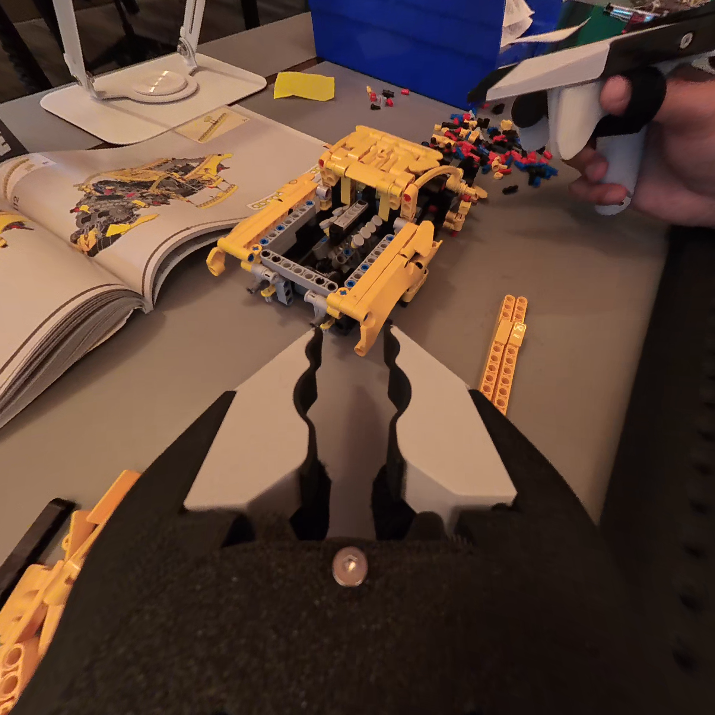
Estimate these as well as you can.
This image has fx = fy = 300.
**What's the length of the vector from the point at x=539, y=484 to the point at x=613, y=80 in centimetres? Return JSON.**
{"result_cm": 26}

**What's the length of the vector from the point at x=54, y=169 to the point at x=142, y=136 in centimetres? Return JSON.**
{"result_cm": 11}

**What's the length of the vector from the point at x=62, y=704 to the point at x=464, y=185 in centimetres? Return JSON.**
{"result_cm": 29}

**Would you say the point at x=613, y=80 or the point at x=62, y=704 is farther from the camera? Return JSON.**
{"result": "point at x=613, y=80"}

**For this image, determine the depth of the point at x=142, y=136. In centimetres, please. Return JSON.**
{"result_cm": 32}

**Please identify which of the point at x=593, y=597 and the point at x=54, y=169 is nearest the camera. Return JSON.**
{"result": "point at x=593, y=597"}

